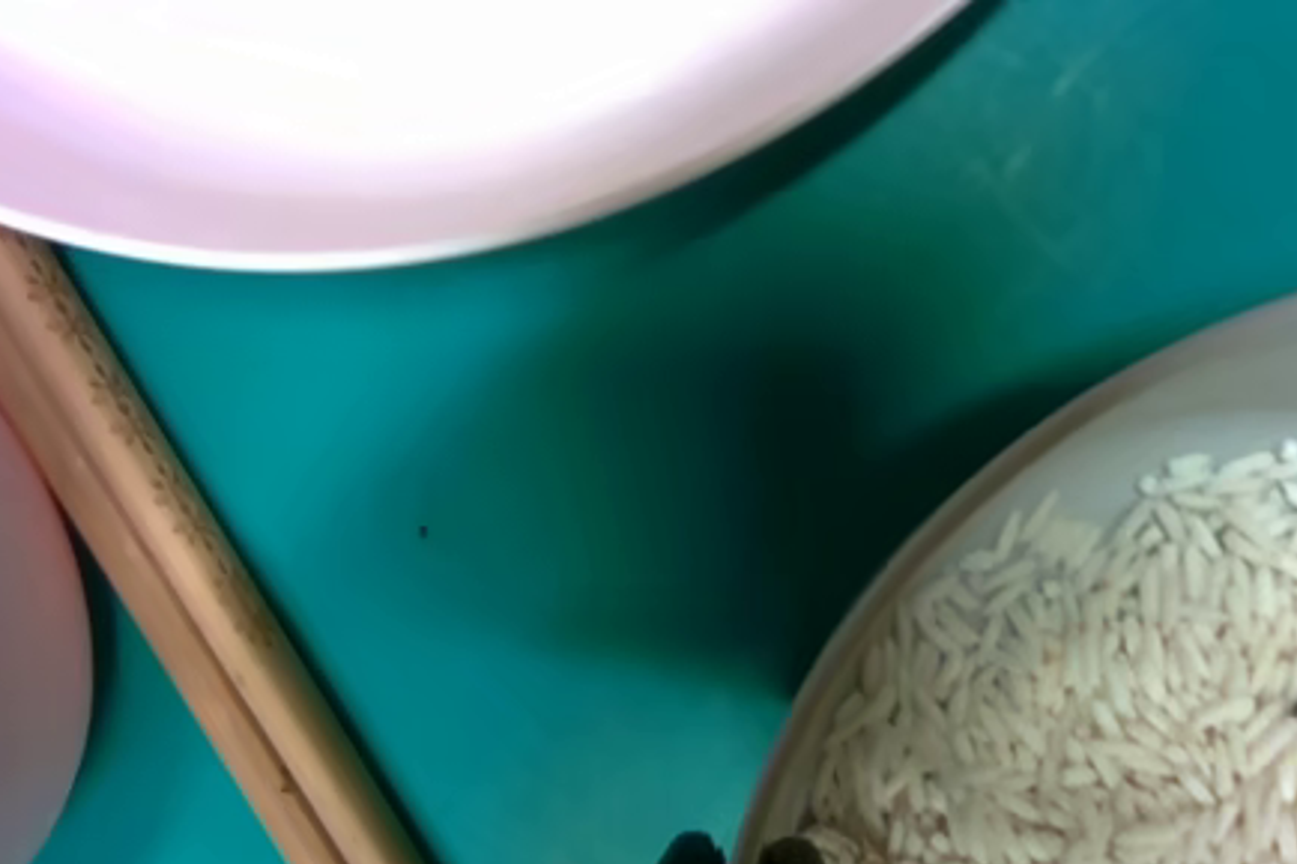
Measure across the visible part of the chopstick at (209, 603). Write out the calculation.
Physical size ~ 1.4 cm
Edges: (150, 641), (249, 579)
Size in pixels = sqrt((249 - 150)**2 + (641 - 579)**2) = 117 px
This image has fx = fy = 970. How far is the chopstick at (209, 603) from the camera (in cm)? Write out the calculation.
Distance from the camera = focal length * physical size / size in pixels = 970 * 1.4 / 117 = 11.6 cm
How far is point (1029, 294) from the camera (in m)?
0.106
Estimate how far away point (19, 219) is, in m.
0.089
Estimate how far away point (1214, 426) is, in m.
0.100
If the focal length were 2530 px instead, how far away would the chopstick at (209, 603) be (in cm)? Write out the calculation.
Distance from the camera = focal length * physical size / size in pixels = 2530 * 1.4 / 117 = 30.3 cm
